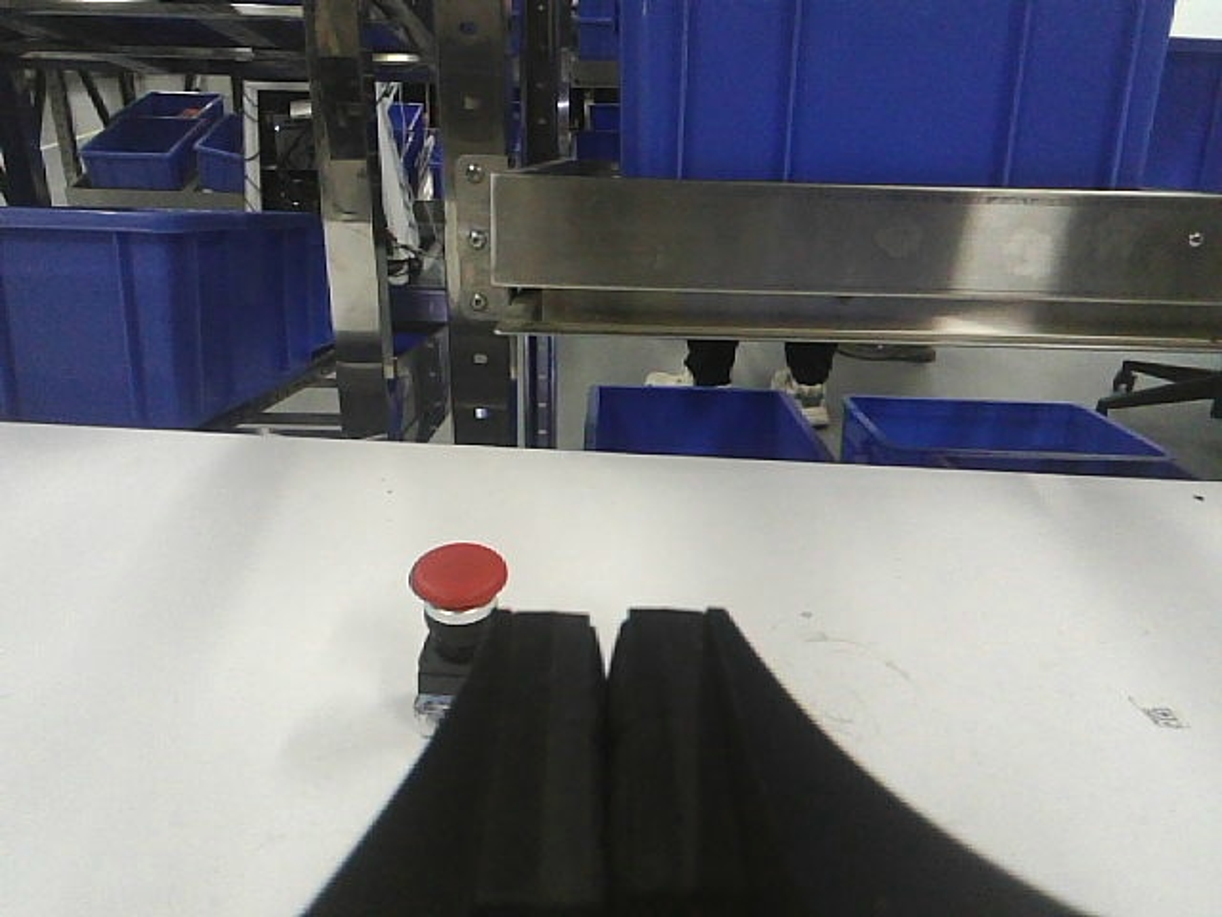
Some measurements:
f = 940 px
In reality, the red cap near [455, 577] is thirty-seven millimetres wide.
